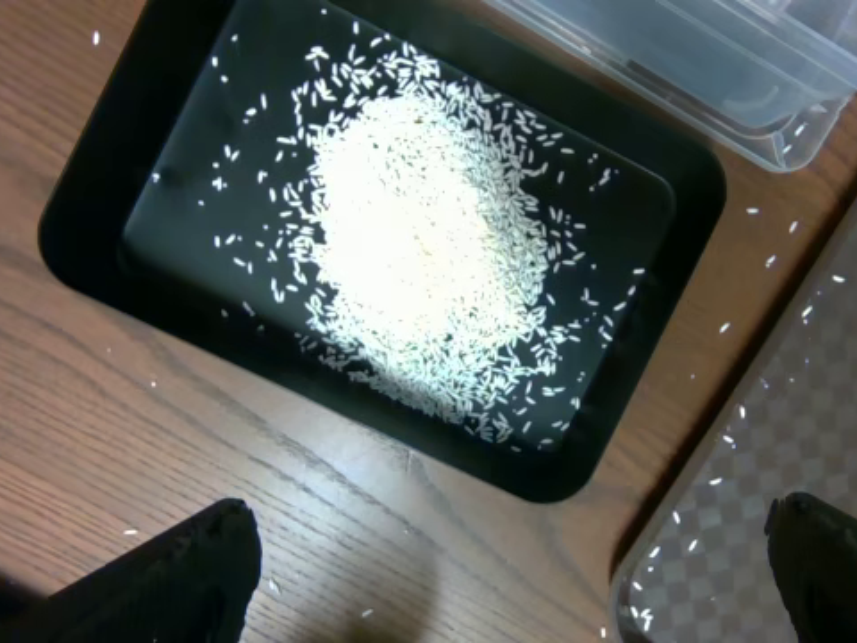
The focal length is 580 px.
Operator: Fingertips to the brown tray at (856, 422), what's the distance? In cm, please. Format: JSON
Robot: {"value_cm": 29.7}
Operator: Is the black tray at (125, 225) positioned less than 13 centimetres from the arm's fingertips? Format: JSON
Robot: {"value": false}
